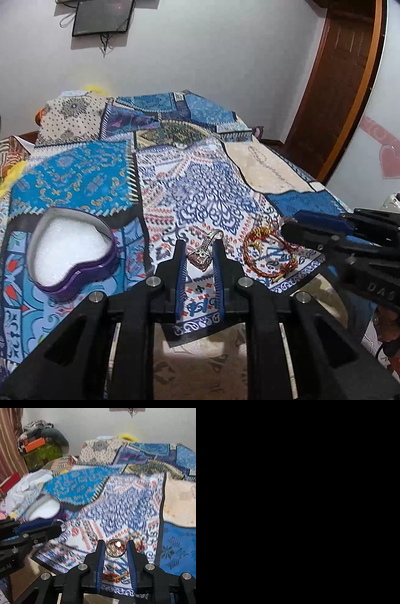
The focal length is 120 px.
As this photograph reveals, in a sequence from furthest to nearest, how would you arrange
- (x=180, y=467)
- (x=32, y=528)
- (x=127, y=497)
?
(x=180, y=467)
(x=127, y=497)
(x=32, y=528)

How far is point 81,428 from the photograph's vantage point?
1.412 m

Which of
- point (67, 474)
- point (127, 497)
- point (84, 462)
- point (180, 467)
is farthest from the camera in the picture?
point (84, 462)

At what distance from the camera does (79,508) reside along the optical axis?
0.964ft

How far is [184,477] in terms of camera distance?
36.1cm

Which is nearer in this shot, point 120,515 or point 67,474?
point 120,515

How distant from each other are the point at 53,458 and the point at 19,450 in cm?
59.7

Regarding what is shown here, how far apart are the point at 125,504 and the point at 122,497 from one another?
0.082ft

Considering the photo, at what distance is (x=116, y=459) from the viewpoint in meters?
0.619

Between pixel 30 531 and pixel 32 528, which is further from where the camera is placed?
pixel 32 528

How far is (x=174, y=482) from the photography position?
26.7 cm

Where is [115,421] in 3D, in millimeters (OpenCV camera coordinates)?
(174, -1030, 1199)

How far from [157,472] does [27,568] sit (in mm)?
478

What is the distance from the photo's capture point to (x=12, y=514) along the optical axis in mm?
637

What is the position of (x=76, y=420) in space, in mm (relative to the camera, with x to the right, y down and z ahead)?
(-332, -1167, 1345)

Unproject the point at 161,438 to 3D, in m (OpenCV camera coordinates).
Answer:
(0.704, -0.812, 1.116)

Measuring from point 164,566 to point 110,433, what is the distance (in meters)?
1.573

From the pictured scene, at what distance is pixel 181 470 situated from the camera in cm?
45.2

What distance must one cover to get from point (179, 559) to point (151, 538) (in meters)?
0.053

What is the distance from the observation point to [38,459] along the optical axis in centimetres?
144.8

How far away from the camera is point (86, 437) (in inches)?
58.60

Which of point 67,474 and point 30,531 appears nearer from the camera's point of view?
point 30,531

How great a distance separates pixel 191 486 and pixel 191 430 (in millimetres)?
1275
